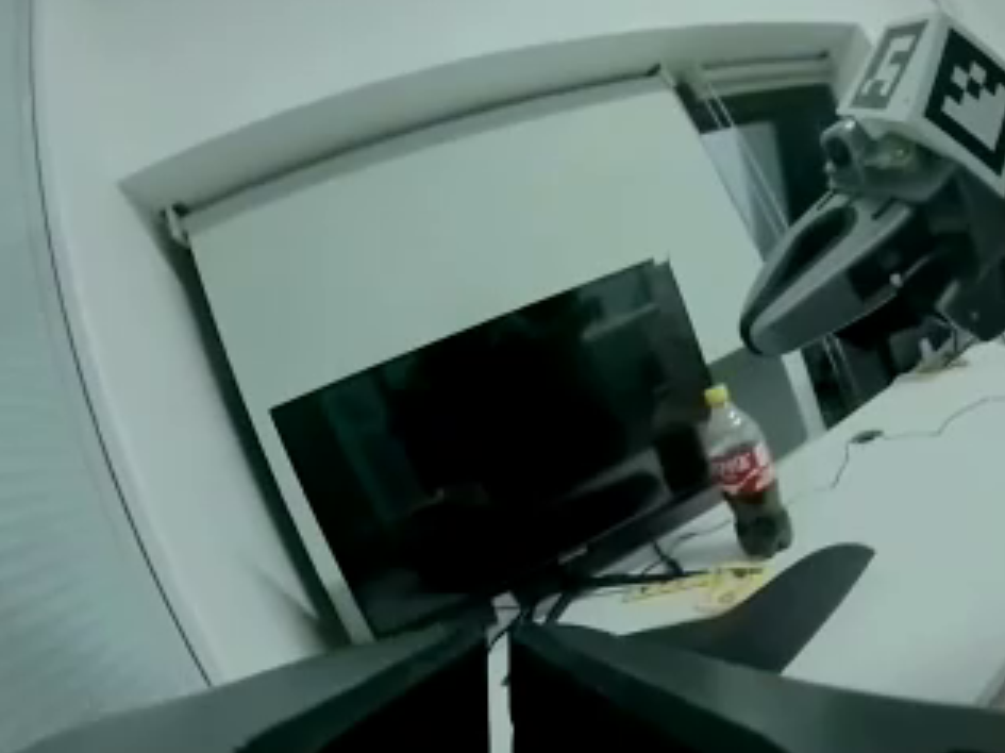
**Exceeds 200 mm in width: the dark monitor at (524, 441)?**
yep

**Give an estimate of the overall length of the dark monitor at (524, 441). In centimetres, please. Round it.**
~61 cm

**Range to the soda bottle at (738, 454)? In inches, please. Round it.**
~24 in

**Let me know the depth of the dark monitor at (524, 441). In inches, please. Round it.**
~27 in

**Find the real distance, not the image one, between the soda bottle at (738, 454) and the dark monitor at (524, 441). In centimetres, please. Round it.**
~30 cm

